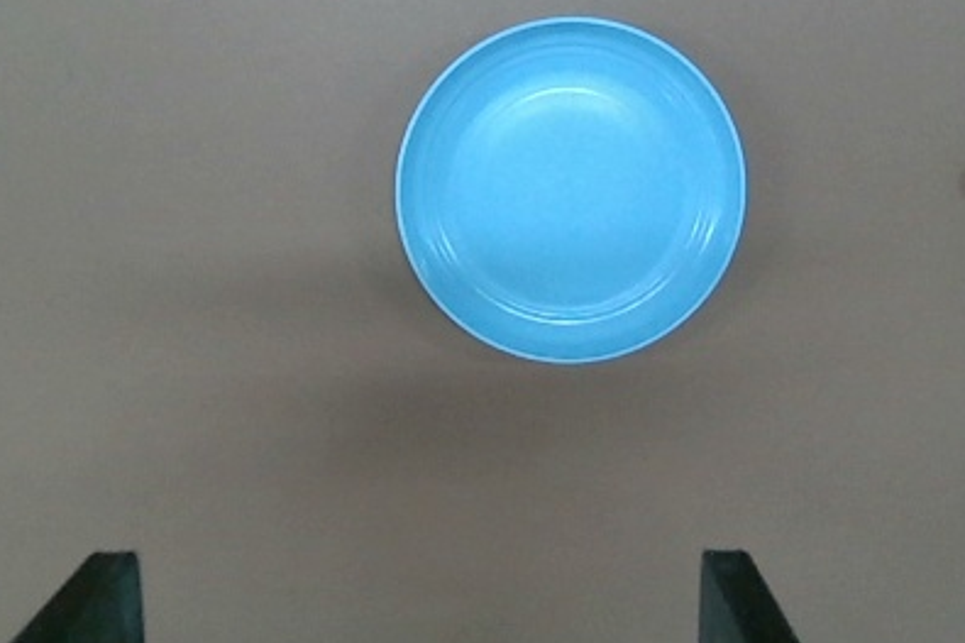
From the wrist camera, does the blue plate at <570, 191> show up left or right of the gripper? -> My answer: right.
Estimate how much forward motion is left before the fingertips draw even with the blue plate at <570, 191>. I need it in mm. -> Estimated 394 mm.
